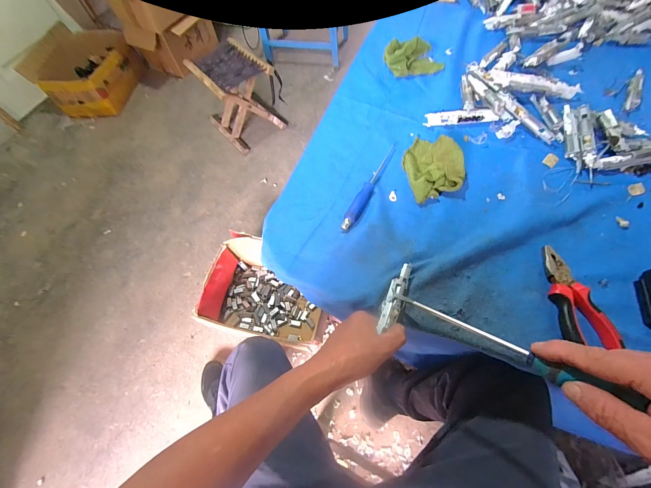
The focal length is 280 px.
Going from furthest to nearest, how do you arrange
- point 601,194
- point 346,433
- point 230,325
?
point 230,325 → point 346,433 → point 601,194

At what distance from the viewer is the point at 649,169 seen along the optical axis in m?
0.450

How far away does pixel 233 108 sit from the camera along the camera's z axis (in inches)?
54.55

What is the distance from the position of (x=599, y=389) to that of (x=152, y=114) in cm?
195.9

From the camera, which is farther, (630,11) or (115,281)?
(115,281)

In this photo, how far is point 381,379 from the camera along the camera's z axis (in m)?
0.758

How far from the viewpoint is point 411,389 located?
67.7cm

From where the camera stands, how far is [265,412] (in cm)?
26.2

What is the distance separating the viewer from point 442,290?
0.381 meters

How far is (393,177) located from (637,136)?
0.409 metres

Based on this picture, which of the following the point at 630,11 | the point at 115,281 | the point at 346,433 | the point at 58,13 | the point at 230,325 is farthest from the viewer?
the point at 58,13

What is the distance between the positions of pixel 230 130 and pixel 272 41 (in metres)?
0.582

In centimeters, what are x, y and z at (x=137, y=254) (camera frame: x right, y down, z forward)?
(-77.0, 4.4, 115.4)

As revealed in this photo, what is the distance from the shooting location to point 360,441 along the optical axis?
831mm

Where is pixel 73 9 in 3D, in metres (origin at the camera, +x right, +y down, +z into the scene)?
(-1.414, -1.313, 1.575)

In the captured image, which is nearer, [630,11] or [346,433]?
[630,11]

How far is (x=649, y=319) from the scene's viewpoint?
0.345 metres

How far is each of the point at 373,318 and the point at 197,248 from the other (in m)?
0.998

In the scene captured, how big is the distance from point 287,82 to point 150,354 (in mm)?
1500

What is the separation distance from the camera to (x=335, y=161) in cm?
49.7

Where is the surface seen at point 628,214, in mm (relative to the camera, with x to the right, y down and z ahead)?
(448, -44, 416)

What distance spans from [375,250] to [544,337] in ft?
0.764

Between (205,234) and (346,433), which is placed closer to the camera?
(346,433)
